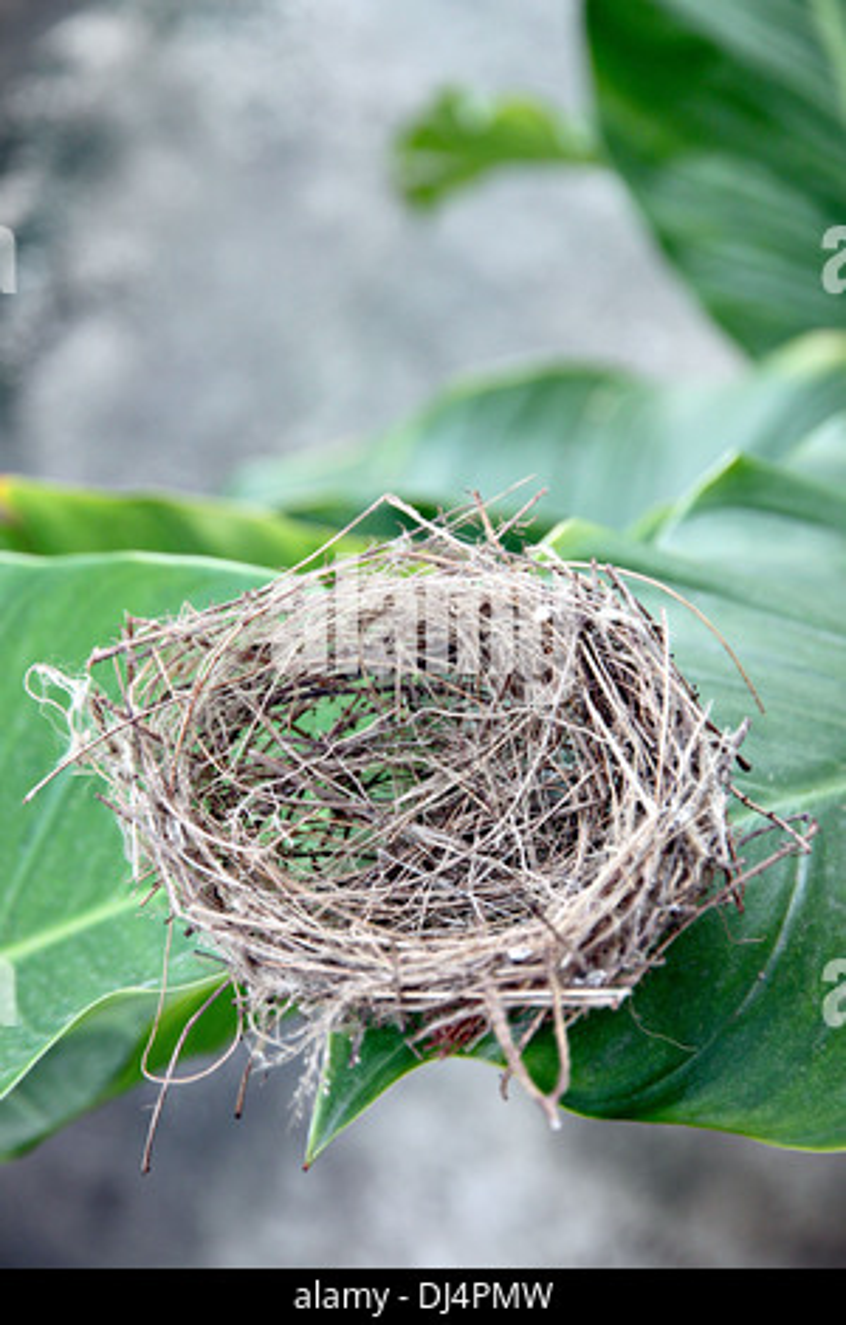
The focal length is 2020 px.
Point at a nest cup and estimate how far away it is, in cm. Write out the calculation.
Position in the image: (418, 790)
Edge pixels: (80, 745), (728, 835)
Size in pixels = sqrt((728 - 80)^2 + (835 - 745)^2) = 654 px
Physical size: about 10.5 cm
Distance from the camera = focal length * physical size / size in pixels = 2020 * 10.5 / 654 = 32.4 cm
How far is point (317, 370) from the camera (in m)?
0.866
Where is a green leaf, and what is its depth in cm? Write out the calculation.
Position in the image: (483, 142)
Edge pixels: (396, 156), (587, 128)
Size in pixels = sqrt((587 - 396)^2 + (156 - 128)^2) = 193 px
Physical size: about 6.3 cm
Distance from the camera = focal length * physical size / size in pixels = 2020 * 6.3 / 193 = 65.9 cm
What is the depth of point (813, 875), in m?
0.337
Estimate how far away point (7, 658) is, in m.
0.373
